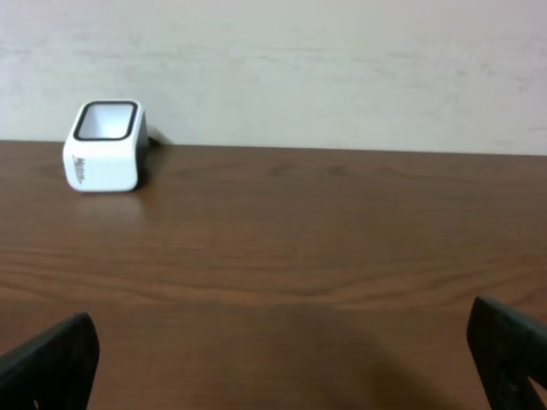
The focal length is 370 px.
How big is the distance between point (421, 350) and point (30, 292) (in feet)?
1.095

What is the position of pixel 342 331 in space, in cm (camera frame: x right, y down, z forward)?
(5.6, 10.2, 29.8)

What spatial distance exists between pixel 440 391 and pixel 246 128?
1.499 ft

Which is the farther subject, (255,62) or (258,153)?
(258,153)

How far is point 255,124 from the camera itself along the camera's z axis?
0.597m

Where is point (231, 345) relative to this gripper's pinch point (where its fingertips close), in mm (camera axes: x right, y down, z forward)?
(-31, 74, 190)

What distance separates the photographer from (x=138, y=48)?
0.540 m

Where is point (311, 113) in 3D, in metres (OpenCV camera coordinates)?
(0.061, -0.145, 0.586)

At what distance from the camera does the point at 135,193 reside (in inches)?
18.70

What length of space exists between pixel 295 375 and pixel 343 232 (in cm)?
18.5

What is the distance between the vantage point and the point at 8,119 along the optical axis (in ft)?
1.959

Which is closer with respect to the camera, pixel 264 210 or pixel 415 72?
pixel 264 210

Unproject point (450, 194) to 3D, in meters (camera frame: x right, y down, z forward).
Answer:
(0.239, -0.015, 0.498)

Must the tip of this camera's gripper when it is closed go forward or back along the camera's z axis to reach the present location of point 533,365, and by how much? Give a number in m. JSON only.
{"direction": "back", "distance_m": 0.023}

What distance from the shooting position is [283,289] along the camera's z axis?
1.103ft

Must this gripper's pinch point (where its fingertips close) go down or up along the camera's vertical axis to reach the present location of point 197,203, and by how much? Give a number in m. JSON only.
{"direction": "up", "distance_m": 0.037}

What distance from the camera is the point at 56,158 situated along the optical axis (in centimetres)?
55.3

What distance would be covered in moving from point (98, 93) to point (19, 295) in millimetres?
362

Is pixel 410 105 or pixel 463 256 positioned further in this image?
pixel 410 105

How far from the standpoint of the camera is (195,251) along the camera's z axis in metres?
0.379

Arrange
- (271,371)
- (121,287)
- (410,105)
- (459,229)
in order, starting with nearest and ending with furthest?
(271,371) < (121,287) < (459,229) < (410,105)

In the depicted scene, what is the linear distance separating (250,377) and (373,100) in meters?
0.457

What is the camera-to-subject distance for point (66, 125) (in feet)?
1.972

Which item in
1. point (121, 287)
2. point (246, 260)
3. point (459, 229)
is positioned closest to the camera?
point (121, 287)

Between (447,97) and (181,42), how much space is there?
0.410 m

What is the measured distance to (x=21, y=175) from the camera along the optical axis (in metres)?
0.504

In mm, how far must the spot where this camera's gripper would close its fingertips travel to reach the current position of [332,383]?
193
